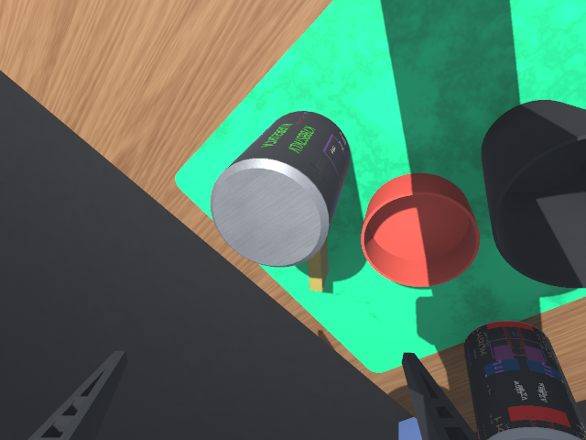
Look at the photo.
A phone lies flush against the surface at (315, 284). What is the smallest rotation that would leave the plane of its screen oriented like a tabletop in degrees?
1
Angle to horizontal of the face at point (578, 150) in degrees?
0
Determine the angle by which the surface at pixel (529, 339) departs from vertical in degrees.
0
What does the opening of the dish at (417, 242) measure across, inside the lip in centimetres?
8
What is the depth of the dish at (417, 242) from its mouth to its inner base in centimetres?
3
